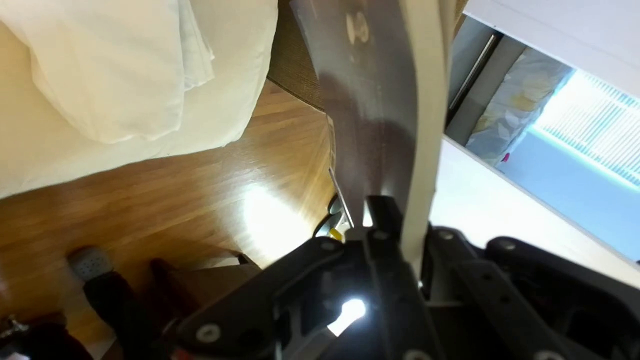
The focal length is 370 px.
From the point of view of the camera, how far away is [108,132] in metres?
0.39

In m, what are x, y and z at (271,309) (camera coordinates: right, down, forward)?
(-0.013, 0.032, 0.092)

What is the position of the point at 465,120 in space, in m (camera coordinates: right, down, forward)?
(0.774, -0.330, 1.984)

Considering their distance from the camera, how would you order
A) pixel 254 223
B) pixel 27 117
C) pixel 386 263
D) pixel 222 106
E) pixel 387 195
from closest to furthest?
pixel 386 263, pixel 387 195, pixel 27 117, pixel 222 106, pixel 254 223

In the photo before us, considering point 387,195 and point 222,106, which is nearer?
point 387,195

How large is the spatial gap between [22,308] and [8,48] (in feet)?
5.06

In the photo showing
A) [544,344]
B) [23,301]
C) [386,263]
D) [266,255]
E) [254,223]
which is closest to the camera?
[544,344]

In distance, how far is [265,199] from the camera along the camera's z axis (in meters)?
2.11

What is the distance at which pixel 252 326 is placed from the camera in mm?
86

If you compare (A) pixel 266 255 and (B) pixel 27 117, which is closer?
(B) pixel 27 117

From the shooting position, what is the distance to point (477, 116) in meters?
1.93

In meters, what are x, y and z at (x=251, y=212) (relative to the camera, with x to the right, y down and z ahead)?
(-0.407, 0.177, 2.098)

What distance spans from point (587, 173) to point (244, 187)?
168.8 centimetres

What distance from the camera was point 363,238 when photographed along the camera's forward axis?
0.13 metres

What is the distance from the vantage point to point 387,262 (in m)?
0.10

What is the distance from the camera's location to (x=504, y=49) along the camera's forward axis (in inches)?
68.75

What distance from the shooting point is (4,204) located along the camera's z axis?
45.92 inches

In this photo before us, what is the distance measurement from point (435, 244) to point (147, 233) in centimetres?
174.3

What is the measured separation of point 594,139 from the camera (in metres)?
1.71

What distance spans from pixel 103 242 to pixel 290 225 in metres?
1.21

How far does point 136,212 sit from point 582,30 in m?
1.64

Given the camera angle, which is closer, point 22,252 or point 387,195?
point 387,195
